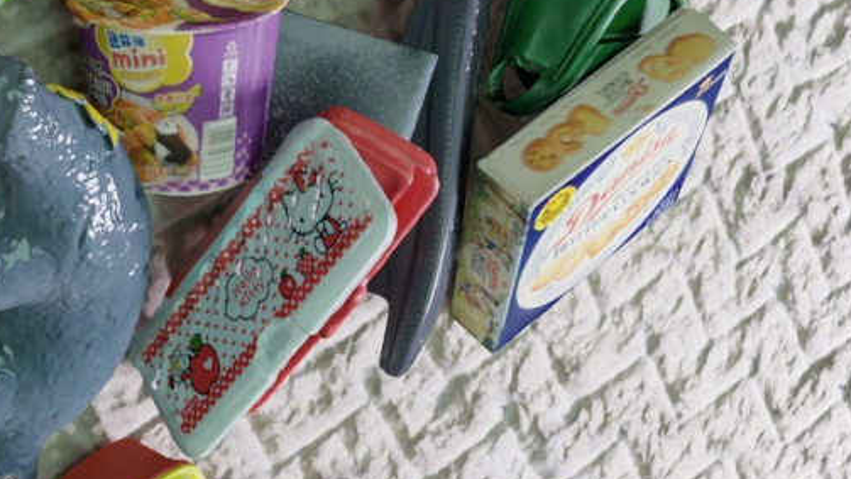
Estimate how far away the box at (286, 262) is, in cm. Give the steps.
Opposite edges: (391, 131), (166, 429)
True size ≈ 19.4 cm
Apparent size = √((391 − 166)² + (429 − 131)²) = 373 px
Focal length ≈ 1550 px
Depth = focal length × true size / apparent size = 1550 × 19.4 / 373 = 80.6 cm
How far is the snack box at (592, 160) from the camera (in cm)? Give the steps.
Opposite edges: (452, 294), (735, 52)
True size ≈ 23.0 cm
Apparent size = √((735 − 452)² + (294 − 52)²) = 372 px
Depth = focal length × true size / apparent size = 1550 × 23.0 / 372 = 95.8 cm
